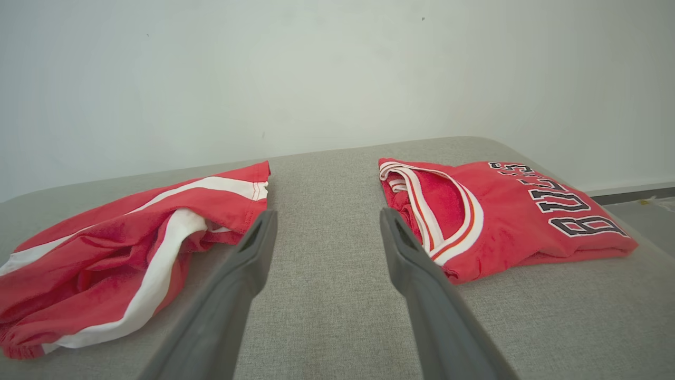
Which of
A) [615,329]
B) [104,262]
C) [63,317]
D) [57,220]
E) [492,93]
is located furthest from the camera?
[492,93]

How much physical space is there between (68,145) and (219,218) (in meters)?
0.724

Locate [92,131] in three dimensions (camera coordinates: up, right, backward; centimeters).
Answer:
(19.2, -60.7, -61.2)

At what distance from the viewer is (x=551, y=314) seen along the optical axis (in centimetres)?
18.6

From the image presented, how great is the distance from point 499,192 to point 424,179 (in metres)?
0.075

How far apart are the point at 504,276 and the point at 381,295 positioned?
10.6cm

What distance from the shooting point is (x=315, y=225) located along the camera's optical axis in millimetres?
286

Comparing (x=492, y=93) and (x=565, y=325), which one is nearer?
(x=565, y=325)

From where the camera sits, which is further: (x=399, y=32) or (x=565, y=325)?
(x=399, y=32)

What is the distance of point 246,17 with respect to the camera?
50.5 centimetres

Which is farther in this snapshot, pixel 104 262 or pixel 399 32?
pixel 399 32

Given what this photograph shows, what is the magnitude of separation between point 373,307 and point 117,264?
0.746 feet

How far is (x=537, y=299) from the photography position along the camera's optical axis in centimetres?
19.7

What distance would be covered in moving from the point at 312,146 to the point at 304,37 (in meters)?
0.228

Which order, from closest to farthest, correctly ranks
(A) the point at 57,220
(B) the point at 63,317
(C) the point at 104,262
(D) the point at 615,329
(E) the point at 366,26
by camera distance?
(D) the point at 615,329 → (B) the point at 63,317 → (C) the point at 104,262 → (A) the point at 57,220 → (E) the point at 366,26

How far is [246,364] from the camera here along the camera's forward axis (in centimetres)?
18.0

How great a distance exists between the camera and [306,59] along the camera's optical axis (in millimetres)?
546

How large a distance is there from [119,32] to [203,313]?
728mm

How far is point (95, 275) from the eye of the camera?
22.9 centimetres

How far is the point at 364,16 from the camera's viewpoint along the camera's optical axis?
50.8 cm

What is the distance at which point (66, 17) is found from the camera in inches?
19.29

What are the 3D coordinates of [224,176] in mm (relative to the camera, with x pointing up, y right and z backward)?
(41, -141, -319)

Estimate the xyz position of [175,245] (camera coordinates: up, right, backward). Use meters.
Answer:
(-0.029, -0.129, -0.203)
